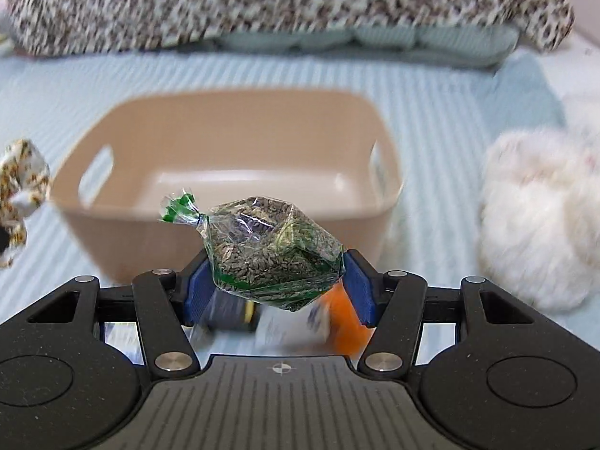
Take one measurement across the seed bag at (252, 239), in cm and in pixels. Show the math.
Real span ≈ 3.6 cm
Endpoints: (238, 295), (264, 197)
Span in pixels = √((264 - 238)² + (295 - 197)²) = 101 px
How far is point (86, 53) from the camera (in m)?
0.768
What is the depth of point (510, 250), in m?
0.252
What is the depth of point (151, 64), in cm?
68.9
